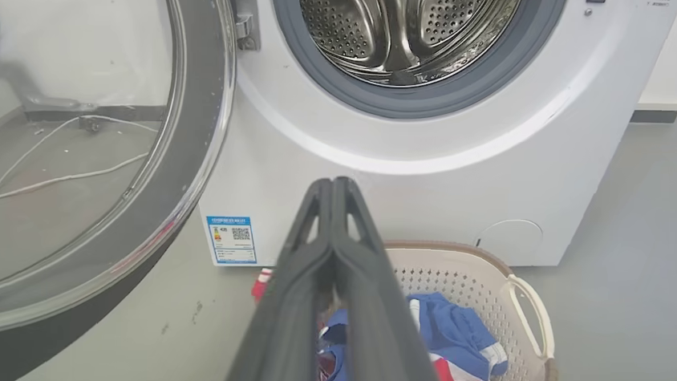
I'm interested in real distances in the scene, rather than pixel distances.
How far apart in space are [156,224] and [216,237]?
35.0 cm

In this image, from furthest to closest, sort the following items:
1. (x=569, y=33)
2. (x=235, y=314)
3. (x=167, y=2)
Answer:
(x=235, y=314) > (x=569, y=33) > (x=167, y=2)

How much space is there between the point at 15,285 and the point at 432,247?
46.9 centimetres

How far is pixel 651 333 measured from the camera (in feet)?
2.037

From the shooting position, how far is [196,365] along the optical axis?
0.590 meters

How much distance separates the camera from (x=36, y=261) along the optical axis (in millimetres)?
276

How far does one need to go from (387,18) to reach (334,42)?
12.0 cm

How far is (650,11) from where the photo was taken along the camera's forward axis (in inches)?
16.43

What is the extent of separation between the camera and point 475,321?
554 millimetres

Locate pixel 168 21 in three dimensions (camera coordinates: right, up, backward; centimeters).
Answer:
(-13.7, 13.6, -31.0)

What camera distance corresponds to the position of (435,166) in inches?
22.08

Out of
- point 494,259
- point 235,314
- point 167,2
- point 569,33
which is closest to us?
point 167,2

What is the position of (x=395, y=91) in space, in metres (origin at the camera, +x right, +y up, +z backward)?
(0.075, 0.133, -0.518)

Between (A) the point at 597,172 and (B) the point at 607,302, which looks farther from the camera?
(B) the point at 607,302

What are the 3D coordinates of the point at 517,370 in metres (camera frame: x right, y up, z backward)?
(0.218, -0.219, -0.484)

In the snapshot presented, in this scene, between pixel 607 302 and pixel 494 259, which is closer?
pixel 494 259

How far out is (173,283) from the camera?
70.6cm

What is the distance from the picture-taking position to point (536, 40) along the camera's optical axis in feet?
1.511

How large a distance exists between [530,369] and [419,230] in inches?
9.69

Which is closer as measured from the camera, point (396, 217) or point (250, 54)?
point (250, 54)

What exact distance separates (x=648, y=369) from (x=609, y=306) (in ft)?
0.372

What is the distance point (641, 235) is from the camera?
2.601ft

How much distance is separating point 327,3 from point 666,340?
2.783ft
